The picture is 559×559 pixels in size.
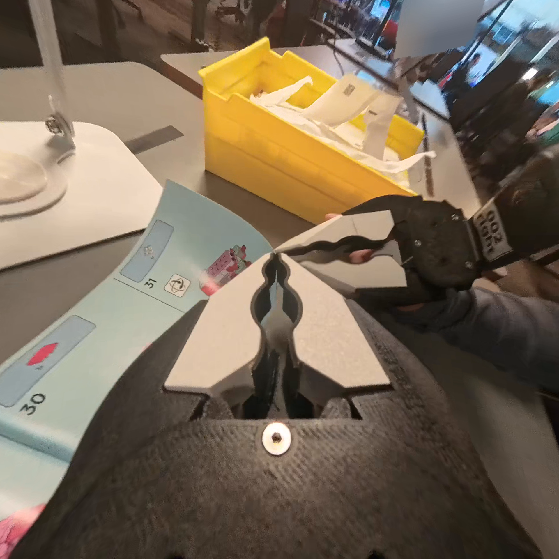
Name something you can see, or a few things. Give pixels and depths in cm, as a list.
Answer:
- yellow bin (272, 157): 25.8 cm
- grey table (151, 90): 35.9 cm
- light blue instruction booklet (121, 317): 16.6 cm

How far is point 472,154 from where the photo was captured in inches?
148.96

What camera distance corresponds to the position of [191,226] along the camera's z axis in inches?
6.67

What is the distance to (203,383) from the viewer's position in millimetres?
65

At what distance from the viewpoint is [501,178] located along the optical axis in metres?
3.496

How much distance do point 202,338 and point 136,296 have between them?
0.131m

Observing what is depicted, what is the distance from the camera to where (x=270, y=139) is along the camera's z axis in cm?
24.2

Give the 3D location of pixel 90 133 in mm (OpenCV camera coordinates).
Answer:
(-206, -159, 255)

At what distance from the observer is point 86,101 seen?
0.289m

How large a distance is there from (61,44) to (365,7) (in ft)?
13.857

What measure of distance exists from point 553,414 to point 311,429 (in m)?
0.504

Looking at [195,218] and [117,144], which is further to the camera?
[117,144]

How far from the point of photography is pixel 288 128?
22.7cm

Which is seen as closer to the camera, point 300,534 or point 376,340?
point 300,534

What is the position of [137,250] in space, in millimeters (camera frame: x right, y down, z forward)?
(-121, -24, 200)

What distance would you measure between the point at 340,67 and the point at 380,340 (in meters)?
1.352

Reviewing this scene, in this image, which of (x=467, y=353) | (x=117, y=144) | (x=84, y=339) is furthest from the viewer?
(x=467, y=353)

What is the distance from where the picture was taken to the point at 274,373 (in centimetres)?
18.7
